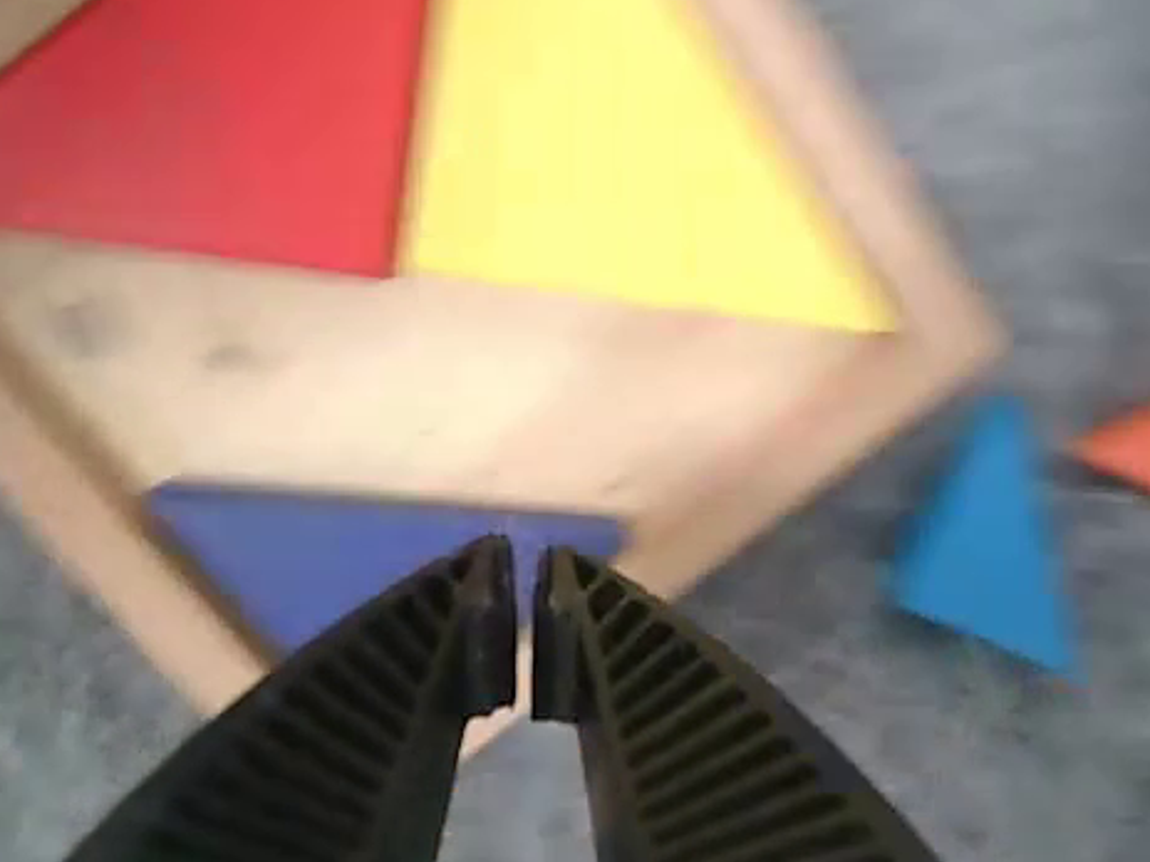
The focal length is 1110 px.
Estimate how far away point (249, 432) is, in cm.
16.0
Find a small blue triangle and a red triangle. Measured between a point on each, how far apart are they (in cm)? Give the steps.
Small blue triangle: pixel (995, 538), depth ≈ 16.9 cm
Red triangle: pixel (206, 87), depth ≈ 14.4 cm
Offset across the image ≈ 12.6 cm
Depth offset = 16.9 − 14.4 = 2.5 cm
Distance = √(offset across the image² + depth offset²) = √(12.6² + 2.5²) = 12.8 cm
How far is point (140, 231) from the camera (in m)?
0.146
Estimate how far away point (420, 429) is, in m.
0.163
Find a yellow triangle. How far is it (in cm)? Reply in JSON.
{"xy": [603, 127], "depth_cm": 15.0}
